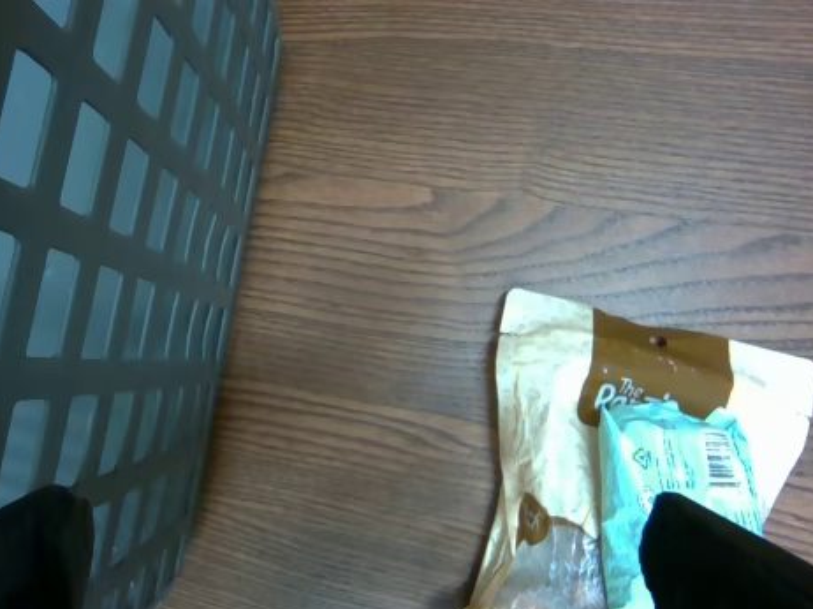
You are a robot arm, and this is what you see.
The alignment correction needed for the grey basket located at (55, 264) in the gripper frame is 7 cm left and 2 cm up.
